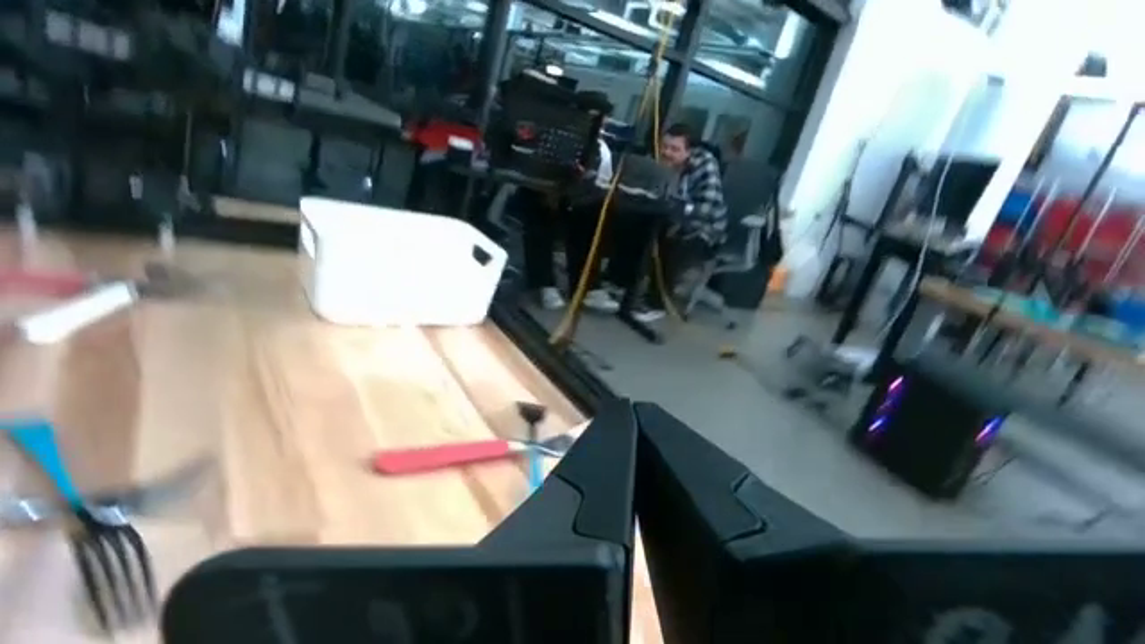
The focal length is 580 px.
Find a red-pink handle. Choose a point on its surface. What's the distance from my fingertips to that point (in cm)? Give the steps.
Where the fingertips would meet: pixel (639, 421), depth ~ 10.9 cm
Red-pink handle: pixel (423, 458), depth ~ 38.5 cm
Ahead = object depth - fingertip depth = 38.5 - 10.9 = 27.6 cm
Right of the fingertips ~ -11.7 cm
Down from the fingertips ~ 7.2 cm
Distance = sqrt(ahead**2 + right**2 + down**2) = sqrt(27.6**2 + (-11.7)**2 + 7.2**2) = 30.8 cm
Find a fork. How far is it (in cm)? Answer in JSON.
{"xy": [104, 539], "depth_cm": 26.9}
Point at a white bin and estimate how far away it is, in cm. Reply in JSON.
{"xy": [403, 267], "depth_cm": 55.4}
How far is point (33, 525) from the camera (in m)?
0.266
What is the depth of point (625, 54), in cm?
415.1
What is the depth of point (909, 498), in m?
2.497
